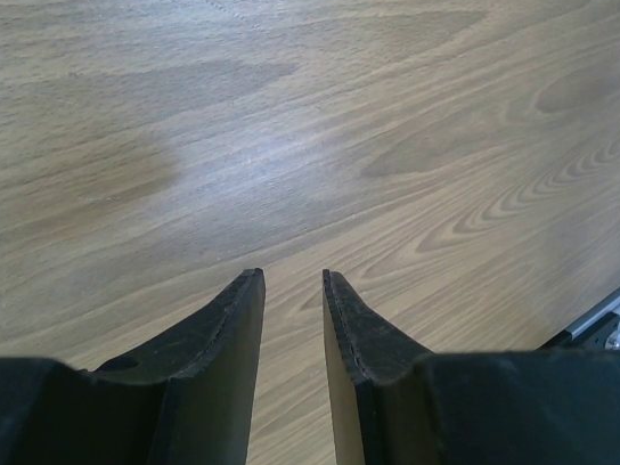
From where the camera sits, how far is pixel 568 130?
34.8cm

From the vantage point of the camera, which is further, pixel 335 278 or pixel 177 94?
pixel 177 94

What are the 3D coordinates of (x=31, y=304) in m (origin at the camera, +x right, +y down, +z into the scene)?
(-0.112, 0.029, 0.177)

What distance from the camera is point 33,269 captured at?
0.174 metres

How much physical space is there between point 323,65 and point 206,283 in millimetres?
119

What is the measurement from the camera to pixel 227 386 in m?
0.085

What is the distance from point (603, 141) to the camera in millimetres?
385

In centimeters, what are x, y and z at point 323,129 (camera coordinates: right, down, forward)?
(0.7, -5.2, 22.5)

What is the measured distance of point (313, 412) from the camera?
0.966 feet

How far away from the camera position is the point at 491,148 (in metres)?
0.303

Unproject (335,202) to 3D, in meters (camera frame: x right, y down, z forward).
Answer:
(0.014, -0.017, 0.245)

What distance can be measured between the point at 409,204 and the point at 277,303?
0.337 feet

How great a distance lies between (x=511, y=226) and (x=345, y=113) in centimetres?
19.3

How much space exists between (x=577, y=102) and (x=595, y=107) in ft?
0.100

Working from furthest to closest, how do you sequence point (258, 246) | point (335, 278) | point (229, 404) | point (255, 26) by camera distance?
1. point (258, 246)
2. point (255, 26)
3. point (335, 278)
4. point (229, 404)

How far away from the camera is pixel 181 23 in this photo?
0.173 m

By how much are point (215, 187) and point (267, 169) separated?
27 millimetres

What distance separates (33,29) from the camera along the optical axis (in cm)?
14.8

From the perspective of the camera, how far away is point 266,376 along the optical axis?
26.0 centimetres

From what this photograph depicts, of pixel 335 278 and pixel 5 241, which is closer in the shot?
pixel 335 278

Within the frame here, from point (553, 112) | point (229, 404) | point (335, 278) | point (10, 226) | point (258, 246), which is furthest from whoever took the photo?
point (553, 112)

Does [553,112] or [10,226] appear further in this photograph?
[553,112]

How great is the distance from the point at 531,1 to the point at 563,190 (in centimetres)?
16.6
